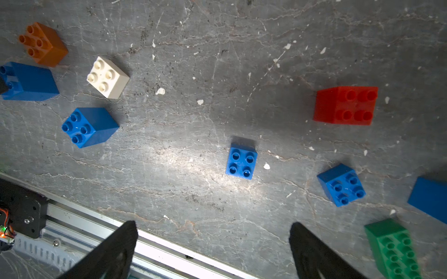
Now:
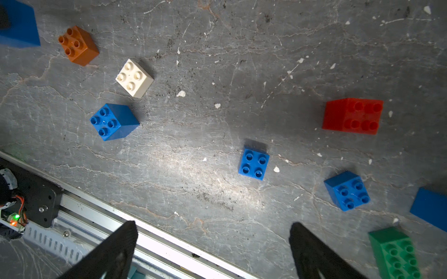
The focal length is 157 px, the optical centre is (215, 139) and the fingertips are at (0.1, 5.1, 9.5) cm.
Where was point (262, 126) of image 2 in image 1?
[249, 122]
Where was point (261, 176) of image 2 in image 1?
[249, 175]
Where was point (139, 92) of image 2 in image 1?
[114, 93]
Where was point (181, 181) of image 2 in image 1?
[167, 183]
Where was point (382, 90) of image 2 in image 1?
[378, 74]
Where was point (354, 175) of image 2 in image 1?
[348, 169]
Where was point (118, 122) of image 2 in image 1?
[92, 127]
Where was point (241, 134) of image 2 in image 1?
[228, 132]
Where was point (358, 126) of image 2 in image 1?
[350, 117]
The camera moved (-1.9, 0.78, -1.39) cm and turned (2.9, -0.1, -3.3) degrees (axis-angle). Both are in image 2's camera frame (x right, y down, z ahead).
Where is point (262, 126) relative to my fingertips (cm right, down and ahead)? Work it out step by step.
Same point in image 1: (249, 122)
Lens distortion: small
Without the rotation = (249, 122) rotated by (-2.9, 0.1, 3.3) degrees = (250, 132)
Disparity in x = 250 - 262 = -12 px
Pixels from centre = 250 - 215 = 35 px
Depth = (focal length * move right - pixels from centre * move ahead) / disparity = (157 * (-1.9) - 35 * (-1.39)) / (-12) = (-298.3 - (-48.65)) / (-12) = -249.65 / (-12) = 20.8 cm
Right of the camera = (x - centre x) * depth / focal length = (262 - 215) * 20.8 / 157 = 6.2 cm
Down from the camera = (y - centre y) * depth / focal length = (126 - 139) * 20.8 / 157 = -1.7 cm
Offset = (right, down, depth) - fingertips = (6.2, -1.7, 20.8) - (0.1, 5.1, 9.5) = (6.1, -6.8, 11.3) cm
Between the fingers? no
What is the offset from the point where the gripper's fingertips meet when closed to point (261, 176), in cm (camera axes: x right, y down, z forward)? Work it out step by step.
Same point in image 1: (249, 175)
Lens distortion: small
Without the rotation = (249, 175) rotated by (-2.9, 0.1, 3.3) degrees = (247, 185)
Disparity in x = 247 - 261 = -14 px
Pixels from centre = 247 - 215 = 32 px
Depth = (focal length * move right - pixels from centre * move ahead) / disparity = (157 * (-1.9) - 32 * (-1.39)) / (-14) = (-298.3 - (-44.48)) / (-14) = -253.82 / (-14) = 18.1 cm
Right of the camera: about 5.3 cm
Down from the camera: about 3.9 cm
Offset = (right, down, depth) - fingertips = (5.3, 3.9, 18.1) - (0.1, 5.1, 9.5) = (5.2, -1.2, 8.6) cm
Between the fingers? no
